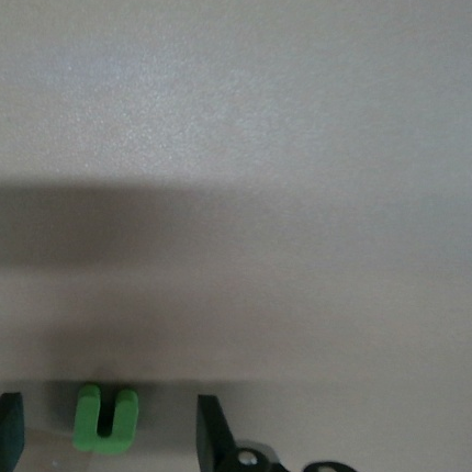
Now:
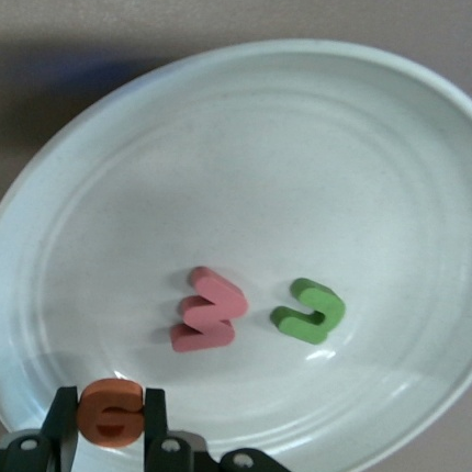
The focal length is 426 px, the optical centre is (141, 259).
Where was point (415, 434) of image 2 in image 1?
out of view
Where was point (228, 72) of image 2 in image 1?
out of view
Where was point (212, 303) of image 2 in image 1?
out of view
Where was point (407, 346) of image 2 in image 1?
out of view
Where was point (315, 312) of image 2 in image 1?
out of view
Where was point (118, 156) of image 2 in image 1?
out of view
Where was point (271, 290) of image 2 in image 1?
out of view
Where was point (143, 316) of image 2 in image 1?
out of view
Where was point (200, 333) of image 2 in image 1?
out of view
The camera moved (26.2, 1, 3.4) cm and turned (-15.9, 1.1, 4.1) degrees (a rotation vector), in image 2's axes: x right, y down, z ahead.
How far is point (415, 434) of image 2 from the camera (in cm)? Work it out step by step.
Same point in image 1: out of view, so can't triangulate
Estimated depth ≈ 18.4 cm
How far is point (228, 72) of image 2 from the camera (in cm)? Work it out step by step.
Same point in image 1: out of view, so can't triangulate
Estimated depth ≈ 12.1 cm
